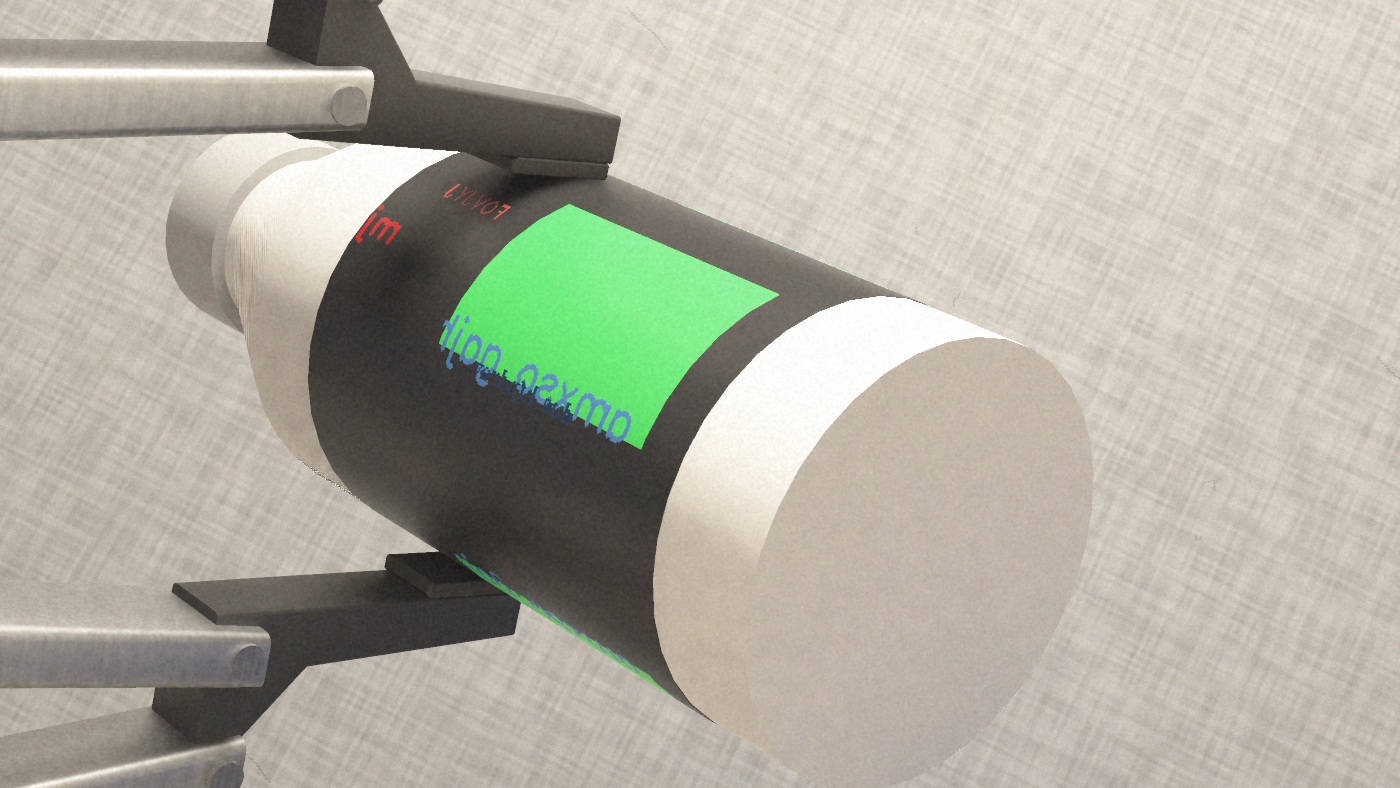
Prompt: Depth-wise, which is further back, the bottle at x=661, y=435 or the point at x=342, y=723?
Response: point at x=342, y=723

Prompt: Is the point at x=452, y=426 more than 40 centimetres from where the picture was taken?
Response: no

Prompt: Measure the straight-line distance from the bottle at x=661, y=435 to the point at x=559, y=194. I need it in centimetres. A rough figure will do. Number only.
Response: 5

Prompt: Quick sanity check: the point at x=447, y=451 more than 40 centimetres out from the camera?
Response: no

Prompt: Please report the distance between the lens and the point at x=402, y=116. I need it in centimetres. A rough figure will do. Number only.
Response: 29

